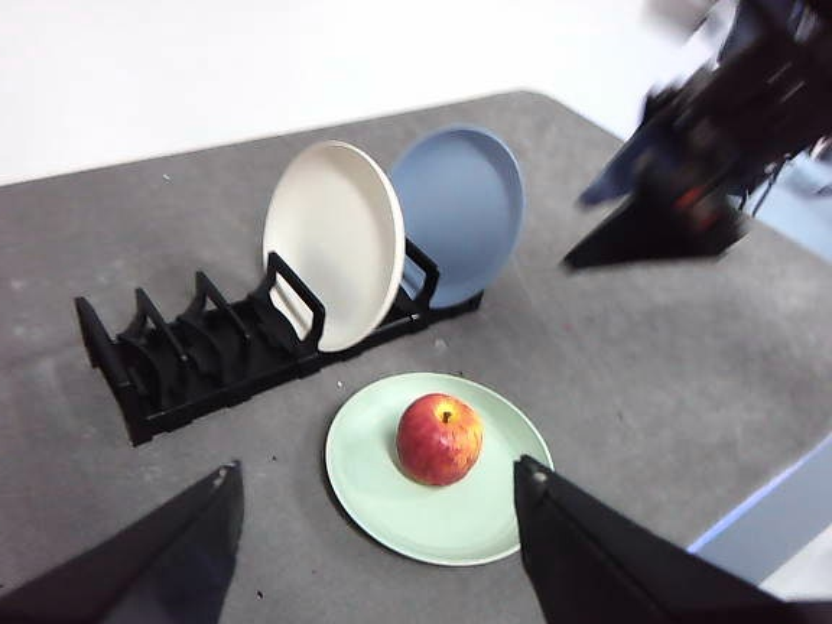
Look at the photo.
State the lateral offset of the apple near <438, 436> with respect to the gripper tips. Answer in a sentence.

Taken left-right from the claw, the apple near <438, 436> is located 4.8 cm right.

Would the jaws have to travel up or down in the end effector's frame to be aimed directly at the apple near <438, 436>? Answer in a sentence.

For pointing at the apple near <438, 436>, the required vertical shift in the end effector's frame is down.

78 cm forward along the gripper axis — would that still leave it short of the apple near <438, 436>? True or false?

false

